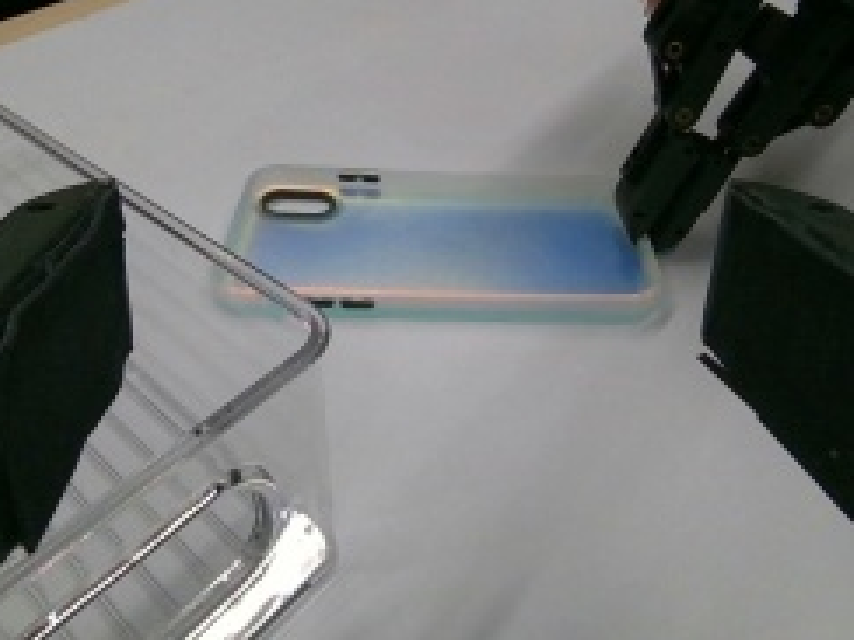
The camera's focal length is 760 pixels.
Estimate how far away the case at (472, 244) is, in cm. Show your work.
True span: about 15.4 cm
Edges: (229, 236), (648, 251)
Span in pixels = sqrt((648 - 229)^2 + (251 - 236)^2) = 419 px
Distance = focal length * true span / span in pixels = 760 * 15.4 / 419 = 27.9 cm
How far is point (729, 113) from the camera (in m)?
0.257
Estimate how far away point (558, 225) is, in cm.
28.8
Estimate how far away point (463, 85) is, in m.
0.386
